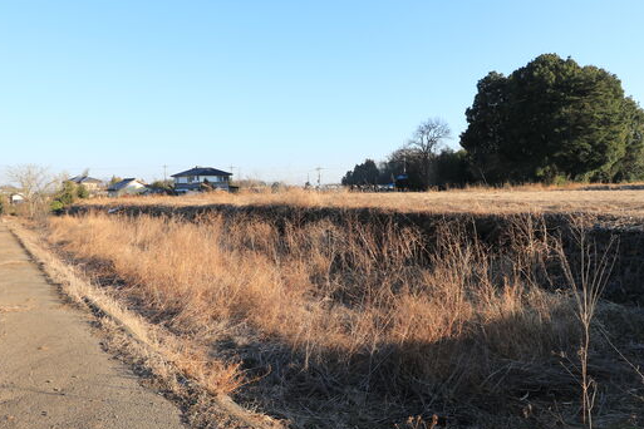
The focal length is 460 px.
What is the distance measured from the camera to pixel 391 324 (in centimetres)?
497

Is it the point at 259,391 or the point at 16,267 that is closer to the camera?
the point at 259,391

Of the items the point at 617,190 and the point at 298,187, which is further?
the point at 617,190

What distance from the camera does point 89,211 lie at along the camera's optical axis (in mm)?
27645

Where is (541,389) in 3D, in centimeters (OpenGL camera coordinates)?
(184, -147, -387)

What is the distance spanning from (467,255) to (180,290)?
173 inches

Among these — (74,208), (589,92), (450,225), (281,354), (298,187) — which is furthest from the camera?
(74,208)

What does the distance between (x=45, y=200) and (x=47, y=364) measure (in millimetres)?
47977

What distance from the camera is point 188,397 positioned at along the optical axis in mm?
3606

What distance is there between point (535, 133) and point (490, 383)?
29.6 m

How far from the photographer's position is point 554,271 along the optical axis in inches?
251

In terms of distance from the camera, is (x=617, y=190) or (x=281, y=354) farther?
(x=617, y=190)

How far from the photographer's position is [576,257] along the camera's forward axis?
6225mm

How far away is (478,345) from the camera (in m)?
4.39

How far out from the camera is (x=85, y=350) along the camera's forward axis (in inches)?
190

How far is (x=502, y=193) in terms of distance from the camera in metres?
16.2

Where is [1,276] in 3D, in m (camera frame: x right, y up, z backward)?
(-7.44, -1.45, -10.41)

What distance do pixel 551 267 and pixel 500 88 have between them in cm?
3117

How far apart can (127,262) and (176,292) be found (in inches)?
132

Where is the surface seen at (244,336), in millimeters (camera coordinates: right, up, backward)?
(-902, -1417, -5251)

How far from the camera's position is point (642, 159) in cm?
3336

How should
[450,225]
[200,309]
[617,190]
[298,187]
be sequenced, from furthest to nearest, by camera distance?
1. [617,190]
2. [298,187]
3. [450,225]
4. [200,309]

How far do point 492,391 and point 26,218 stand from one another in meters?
48.6
